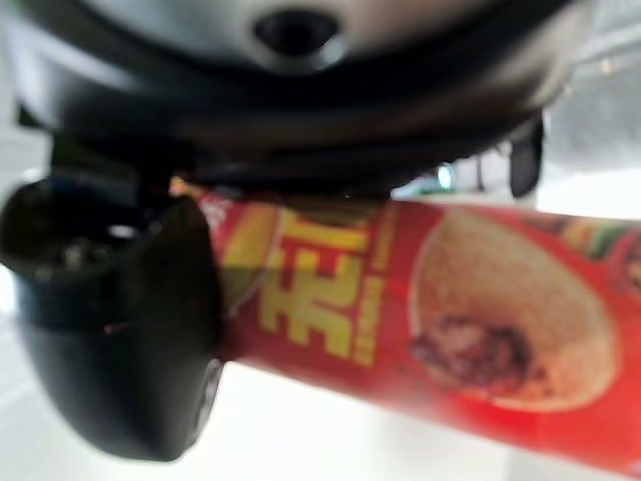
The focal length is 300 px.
I'd like to know the distance between the surface at (x=595, y=275) and the surface at (x=547, y=418).
Answer: approx. 3.4 centimetres
Along the viewing direction, how far away is the surface at (x=305, y=173)?
Answer: approx. 7.8 centimetres
need distance the surface at (x=305, y=173) to the surface at (x=158, y=421)
Answer: approx. 7.6 centimetres
Find the distance between the surface at (x=547, y=418) and the camera.
Answer: approx. 6.6 centimetres
